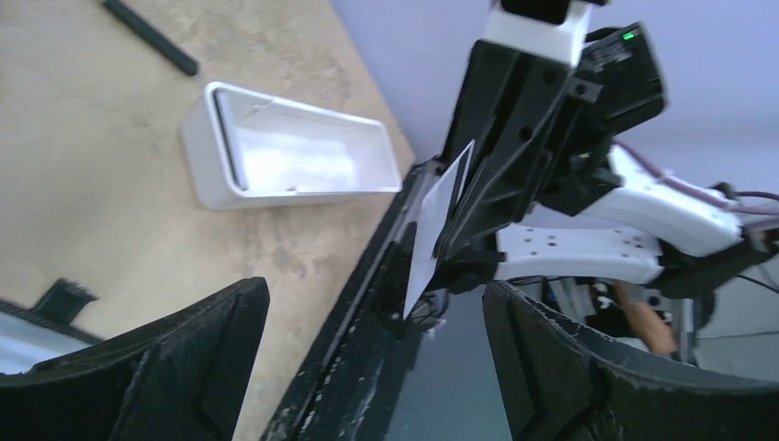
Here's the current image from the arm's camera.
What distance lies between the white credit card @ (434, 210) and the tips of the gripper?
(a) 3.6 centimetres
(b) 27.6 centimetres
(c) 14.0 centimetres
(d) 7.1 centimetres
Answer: (d)
